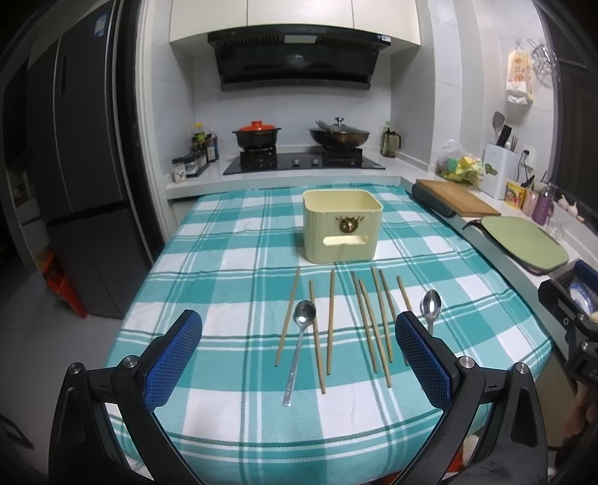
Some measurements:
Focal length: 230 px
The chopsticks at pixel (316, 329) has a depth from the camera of 34.8 centimetres.
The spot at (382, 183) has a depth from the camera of 93.5 centimetres.
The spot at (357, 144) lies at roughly 104.9 centimetres from the camera.
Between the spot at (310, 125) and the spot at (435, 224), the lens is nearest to the spot at (435, 224).
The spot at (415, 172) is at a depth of 99.8 centimetres.
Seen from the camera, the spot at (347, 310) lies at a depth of 38.7 centimetres.
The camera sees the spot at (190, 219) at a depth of 71.0 centimetres.
